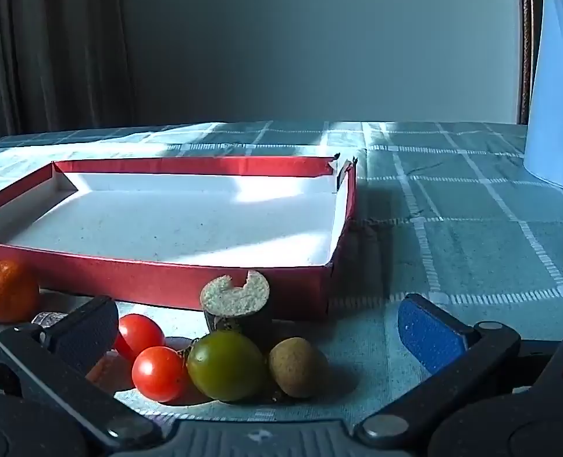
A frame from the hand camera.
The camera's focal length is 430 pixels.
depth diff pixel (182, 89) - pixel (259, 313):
111.5 centimetres.
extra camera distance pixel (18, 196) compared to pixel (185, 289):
13.8 centimetres.
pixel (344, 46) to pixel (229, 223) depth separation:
73.7 centimetres.
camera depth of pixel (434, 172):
44.8 centimetres.
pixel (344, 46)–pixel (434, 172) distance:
77.5 centimetres.
